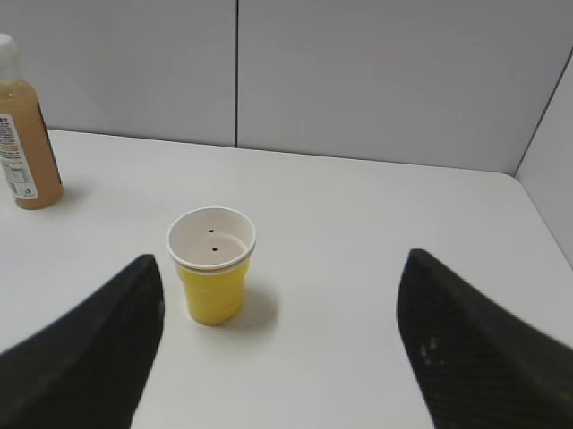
1. depth of the spot at pixel column 312, row 223
(in cm) Number only.
49.3
2. If you measured straight from the spot at pixel column 312, row 223 to the spot at pixel column 353, row 370 with a ruler, what would you get (cm)? Number only.
17.9
3. Which is at a greater distance from the camera, the spot at pixel column 525, row 26 or the spot at pixel column 353, row 370?
spot at pixel column 525, row 26
4. Report the depth value at the spot at pixel column 4, row 307. (in cm) Number only.
38.5
5. Which is at less depth: the spot at pixel column 22, row 167 or the spot at pixel column 175, row 82?
spot at pixel column 22, row 167
